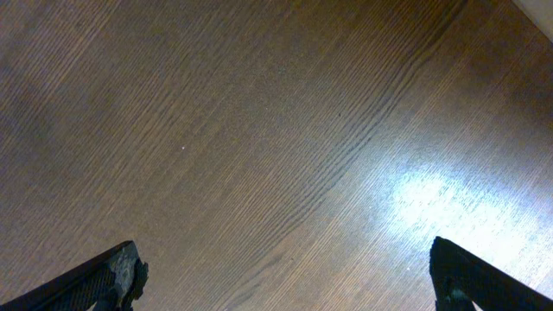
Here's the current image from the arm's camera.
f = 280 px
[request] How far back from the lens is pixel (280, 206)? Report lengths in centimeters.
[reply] Roughly 29.3 cm.
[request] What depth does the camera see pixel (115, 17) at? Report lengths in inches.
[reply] Close to 10.2 in.
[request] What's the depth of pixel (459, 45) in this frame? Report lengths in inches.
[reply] Estimated at 11.8 in.
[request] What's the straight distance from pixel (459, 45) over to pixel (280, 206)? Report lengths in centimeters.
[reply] 25.9 cm
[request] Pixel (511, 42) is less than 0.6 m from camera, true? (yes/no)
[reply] yes
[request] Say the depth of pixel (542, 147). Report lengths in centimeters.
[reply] About 32.1 cm.
